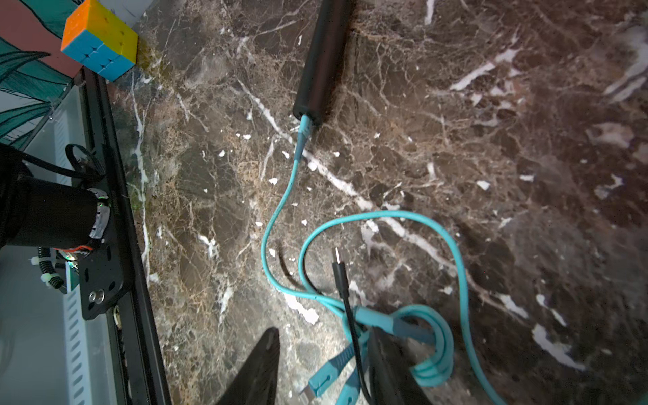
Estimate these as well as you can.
(1) How far is the spot at (400, 80) from me, looking through this camera in inches? Round it. Answer in a sentence.
Solution: The distance between the camera and the spot at (400, 80) comes out to 6in.
(2) From where the camera is, is the spot at (511, 88) the more distant one compared to the spot at (79, 43)?
Solution: nope
(3) In this picture, how far from the camera is the spot at (406, 357) in inches? Round it. Answer in a sentence.
Solution: The depth of the spot at (406, 357) is 5in.
